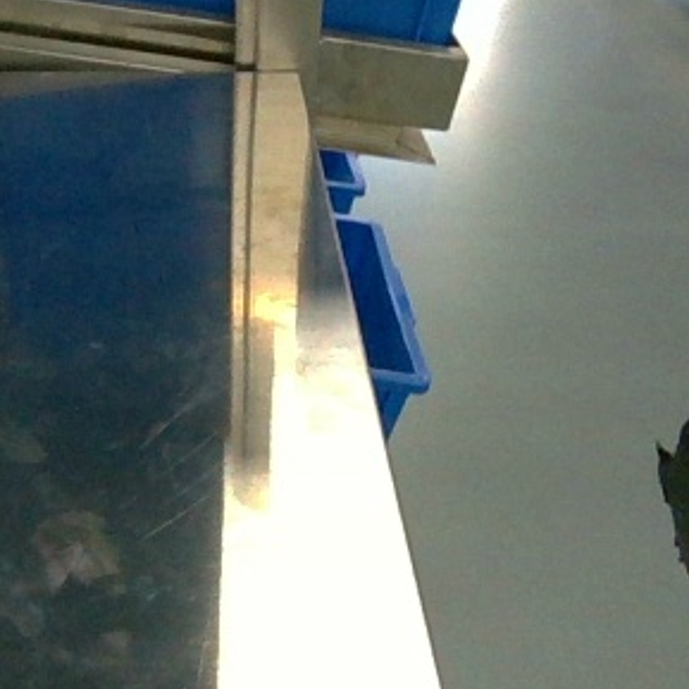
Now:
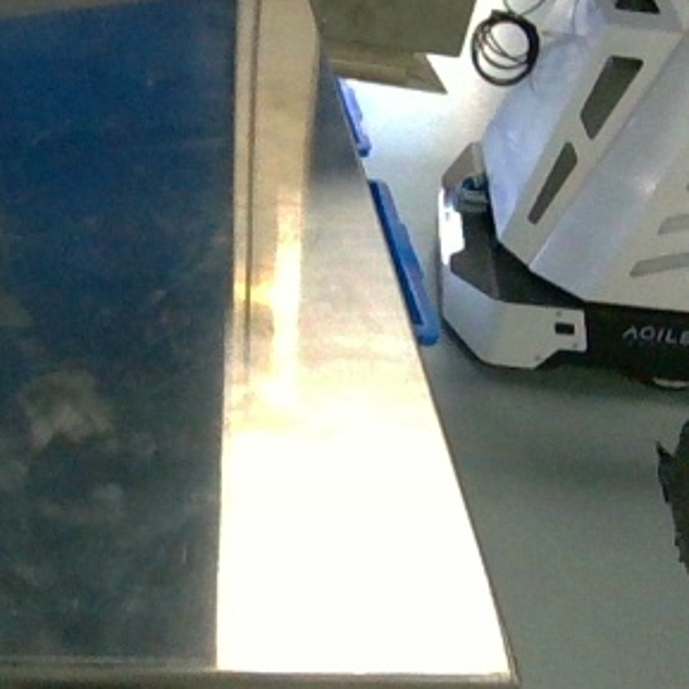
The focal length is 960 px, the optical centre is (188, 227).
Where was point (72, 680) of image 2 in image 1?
out of view
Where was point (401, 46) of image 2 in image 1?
[392, 120]
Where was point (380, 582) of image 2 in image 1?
out of view
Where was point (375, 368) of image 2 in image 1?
[357, 506]
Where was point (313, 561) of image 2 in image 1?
out of view
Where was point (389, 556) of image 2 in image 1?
out of view
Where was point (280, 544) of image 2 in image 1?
out of view
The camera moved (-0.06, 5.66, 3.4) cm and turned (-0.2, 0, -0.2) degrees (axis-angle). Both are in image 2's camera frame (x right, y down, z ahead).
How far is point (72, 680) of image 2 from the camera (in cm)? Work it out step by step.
In image 1: out of view, so can't triangulate
Estimated depth ≈ 23.2 cm
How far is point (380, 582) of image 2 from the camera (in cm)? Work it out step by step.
In image 1: out of view, so can't triangulate
Estimated depth ≈ 25.3 cm
